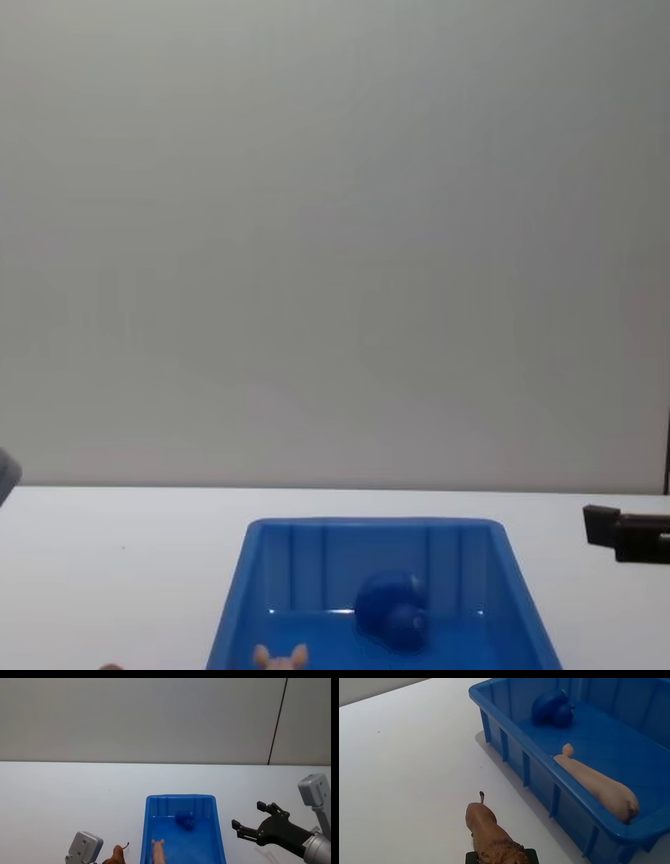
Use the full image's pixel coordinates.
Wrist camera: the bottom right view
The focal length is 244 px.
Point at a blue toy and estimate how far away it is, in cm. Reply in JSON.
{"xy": [552, 707], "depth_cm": 29.6}
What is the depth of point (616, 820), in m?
0.14
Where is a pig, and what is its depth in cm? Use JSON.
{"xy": [598, 785], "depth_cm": 17.8}
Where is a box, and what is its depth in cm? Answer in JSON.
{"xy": [537, 776], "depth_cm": 21.7}
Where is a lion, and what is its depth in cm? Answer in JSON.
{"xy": [496, 846], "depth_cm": 15.9}
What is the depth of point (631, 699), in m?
0.28
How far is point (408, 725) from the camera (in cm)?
36.0
